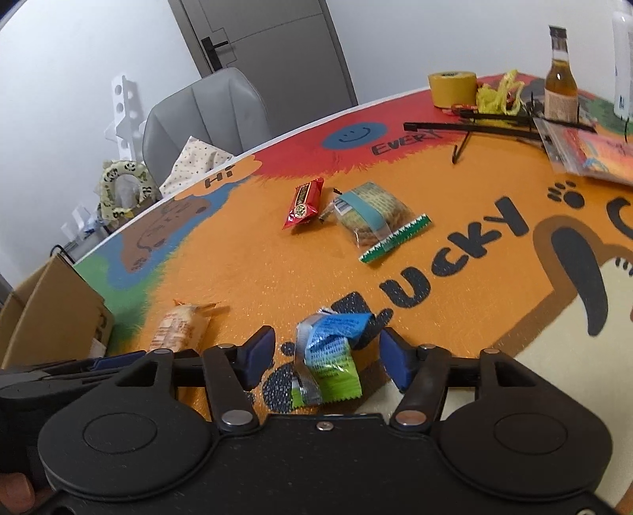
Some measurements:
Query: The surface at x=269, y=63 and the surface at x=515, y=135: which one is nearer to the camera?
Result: The surface at x=515, y=135
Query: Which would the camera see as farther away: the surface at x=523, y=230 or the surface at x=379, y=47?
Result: The surface at x=379, y=47
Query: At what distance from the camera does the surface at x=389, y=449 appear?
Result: Around 1.9 inches
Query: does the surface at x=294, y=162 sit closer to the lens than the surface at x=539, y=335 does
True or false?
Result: False
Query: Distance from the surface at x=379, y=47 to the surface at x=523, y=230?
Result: Around 54.3 inches
